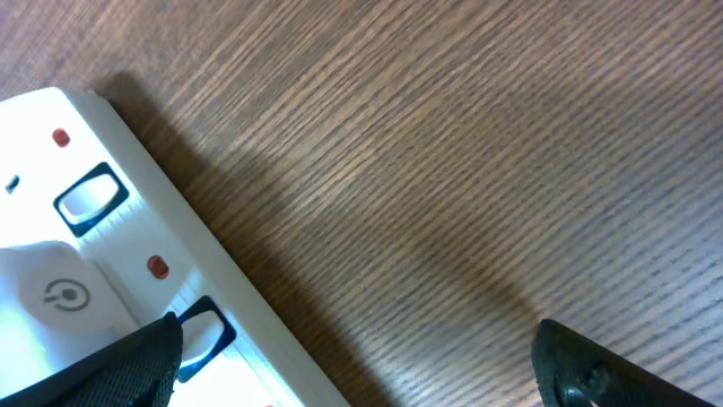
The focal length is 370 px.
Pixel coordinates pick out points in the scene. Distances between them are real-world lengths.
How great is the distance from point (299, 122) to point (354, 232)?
0.126 ft

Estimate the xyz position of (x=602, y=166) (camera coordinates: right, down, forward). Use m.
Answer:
(0.062, -0.009, 0.092)

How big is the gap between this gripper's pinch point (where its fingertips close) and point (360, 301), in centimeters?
1.8

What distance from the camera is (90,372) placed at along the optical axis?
65 mm

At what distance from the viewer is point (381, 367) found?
0.111 metres

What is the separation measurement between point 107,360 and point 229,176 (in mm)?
67

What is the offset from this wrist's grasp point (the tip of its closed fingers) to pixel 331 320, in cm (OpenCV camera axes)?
(-0.8, 0.2, 2.0)

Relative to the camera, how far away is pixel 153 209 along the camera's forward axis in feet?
0.364

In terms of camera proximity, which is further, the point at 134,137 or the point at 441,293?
the point at 134,137

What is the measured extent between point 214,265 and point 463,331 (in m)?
0.077

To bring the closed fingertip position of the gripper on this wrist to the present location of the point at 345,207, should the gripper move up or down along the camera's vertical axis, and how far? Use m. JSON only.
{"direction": "up", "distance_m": 0.033}

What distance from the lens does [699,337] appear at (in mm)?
88

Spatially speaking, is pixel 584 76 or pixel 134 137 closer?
pixel 584 76

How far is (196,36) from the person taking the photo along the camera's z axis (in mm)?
125

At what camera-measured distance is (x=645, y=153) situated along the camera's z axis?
0.294 ft

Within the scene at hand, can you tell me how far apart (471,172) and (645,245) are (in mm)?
46

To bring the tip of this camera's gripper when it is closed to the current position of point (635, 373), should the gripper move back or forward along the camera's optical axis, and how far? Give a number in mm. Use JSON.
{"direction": "back", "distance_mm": 29}

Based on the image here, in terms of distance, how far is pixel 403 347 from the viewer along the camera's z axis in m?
0.109

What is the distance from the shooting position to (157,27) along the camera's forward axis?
0.129 metres

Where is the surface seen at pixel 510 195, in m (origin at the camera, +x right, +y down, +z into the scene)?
(0.041, -0.002, 0.099)

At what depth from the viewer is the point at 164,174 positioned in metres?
0.127

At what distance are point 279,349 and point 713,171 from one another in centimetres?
12.1

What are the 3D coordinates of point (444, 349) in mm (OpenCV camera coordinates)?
(25, 42, 105)

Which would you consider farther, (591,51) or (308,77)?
(308,77)

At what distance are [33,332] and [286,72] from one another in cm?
9.2
